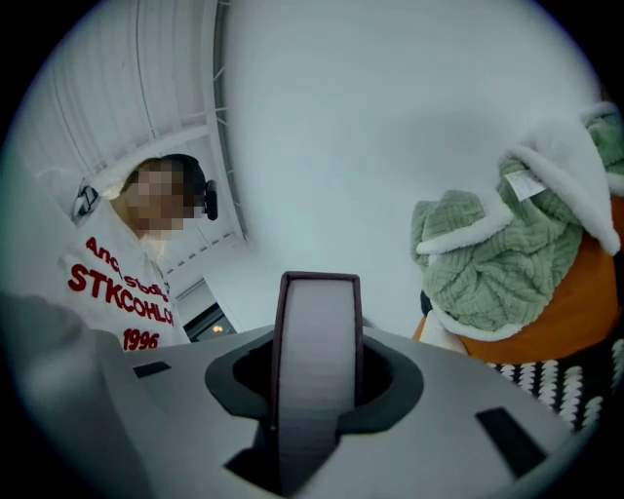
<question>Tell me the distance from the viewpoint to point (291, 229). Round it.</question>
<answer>~128 cm.</answer>
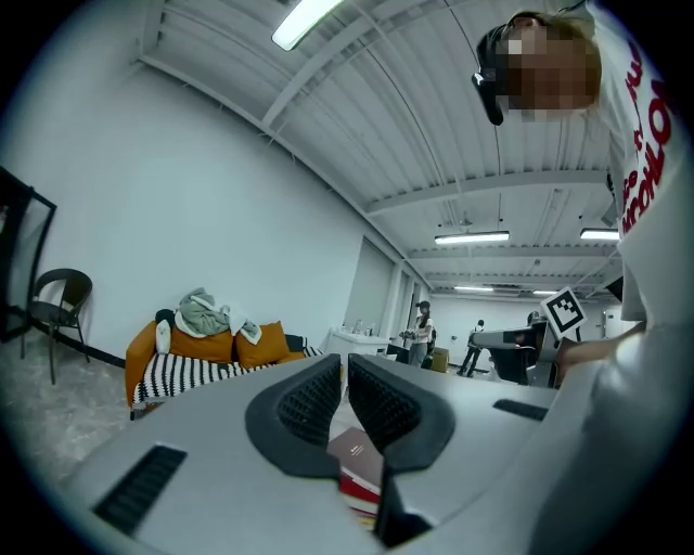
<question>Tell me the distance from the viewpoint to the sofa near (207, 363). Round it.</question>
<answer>~97 cm.</answer>
